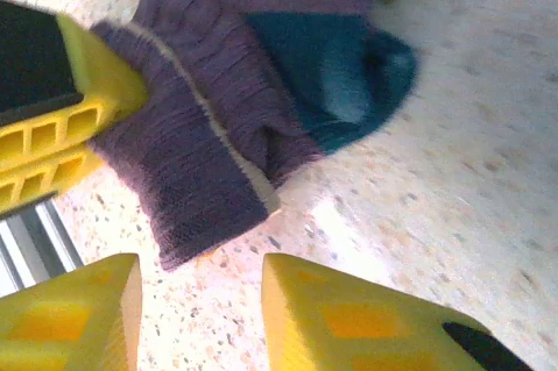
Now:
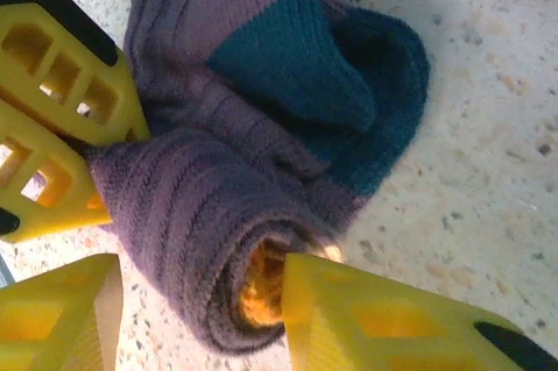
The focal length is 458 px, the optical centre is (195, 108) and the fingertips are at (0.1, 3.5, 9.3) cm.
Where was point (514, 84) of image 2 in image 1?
[486, 113]
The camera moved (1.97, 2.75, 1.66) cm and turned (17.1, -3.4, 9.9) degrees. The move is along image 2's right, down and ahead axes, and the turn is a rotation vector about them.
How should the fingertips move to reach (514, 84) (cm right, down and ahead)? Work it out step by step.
Same point in image 1: (486, 113)
Lens distortion: small
With the camera's turn undone = (486, 113) rotated by (-17.1, 3.4, -9.9) degrees = (545, 199)
Disparity in y = 199 - 84 = 115 px
Pixels from centre = 199 - 108 = 91 px
Depth = (focal length * move down - pixels from centre * move ahead) / disparity = (458 * 2.75 - 91 * 1.66) / 115 = (1259.5 - 151.06) / 115 = 1108.44 / 115 = 9.6 cm
Right of the camera = (x - centre x) * depth / focal length = (514 - 195) * 9.6 / 458 = 6.7 cm
Down from the camera = (y - centre y) * depth / focal length = (84 - 108) * 9.6 / 458 = -0.5 cm
From the fingertips = (right, down, depth) - fingertips = (6.7, -0.5, 9.6) - (0.1, 3.5, 9.3) = (6.6, -4.0, 0.3) cm
Would the fingertips close on that exact spot? no
